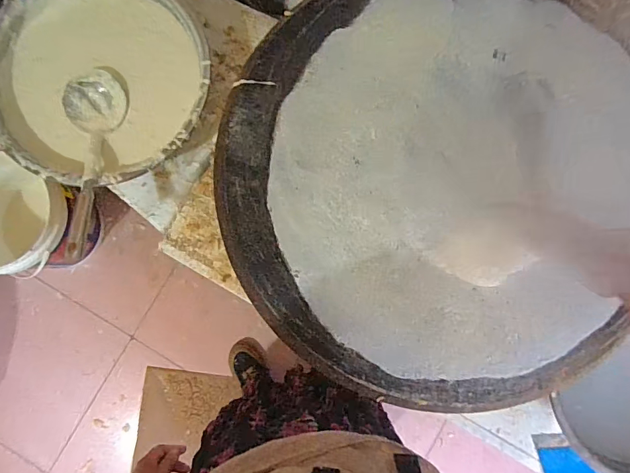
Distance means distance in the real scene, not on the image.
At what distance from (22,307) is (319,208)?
4.173ft

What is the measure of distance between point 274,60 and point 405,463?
1.822 feet

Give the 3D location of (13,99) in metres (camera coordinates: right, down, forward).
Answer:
(-0.527, -0.238, 0.659)

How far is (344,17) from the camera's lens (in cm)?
50.9

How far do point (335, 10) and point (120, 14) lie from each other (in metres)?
0.468

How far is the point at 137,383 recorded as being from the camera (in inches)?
49.97

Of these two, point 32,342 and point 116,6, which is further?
point 32,342

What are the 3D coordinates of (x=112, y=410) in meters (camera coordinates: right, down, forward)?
(-0.661, 0.566, 1.238)

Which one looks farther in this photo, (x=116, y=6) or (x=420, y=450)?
(x=420, y=450)

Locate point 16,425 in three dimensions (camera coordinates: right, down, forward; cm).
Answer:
(-95.9, 60.6, 118.5)

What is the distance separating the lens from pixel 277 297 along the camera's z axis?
0.468 meters

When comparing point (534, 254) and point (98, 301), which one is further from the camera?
point (98, 301)

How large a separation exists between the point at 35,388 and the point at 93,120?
3.293 ft

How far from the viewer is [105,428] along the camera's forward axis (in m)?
1.221

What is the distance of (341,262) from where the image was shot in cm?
47.4

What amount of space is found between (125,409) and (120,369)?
12.5 cm

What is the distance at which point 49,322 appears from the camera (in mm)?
1254

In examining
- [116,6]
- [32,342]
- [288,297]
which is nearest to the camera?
[288,297]

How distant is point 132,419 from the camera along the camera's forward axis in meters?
1.222

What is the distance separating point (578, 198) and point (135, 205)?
70.2 cm

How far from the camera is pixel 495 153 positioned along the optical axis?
1.625 feet

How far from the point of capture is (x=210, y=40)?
798 millimetres

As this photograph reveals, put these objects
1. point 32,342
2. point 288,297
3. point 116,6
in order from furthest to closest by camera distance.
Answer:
point 32,342 → point 116,6 → point 288,297
